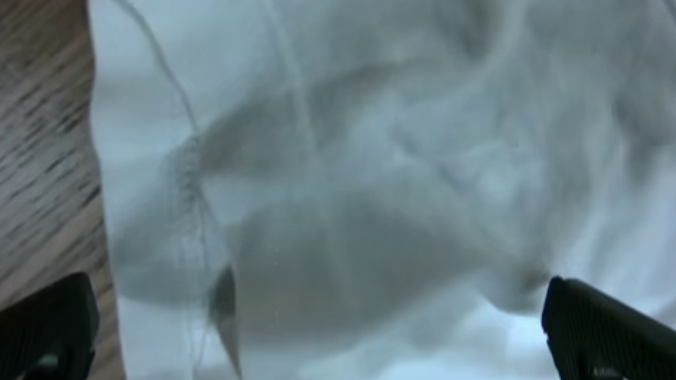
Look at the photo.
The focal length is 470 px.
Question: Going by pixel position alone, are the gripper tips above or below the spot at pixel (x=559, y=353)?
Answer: above

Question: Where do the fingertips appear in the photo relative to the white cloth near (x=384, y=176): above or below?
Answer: below

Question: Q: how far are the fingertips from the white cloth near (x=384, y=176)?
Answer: 1.1 inches

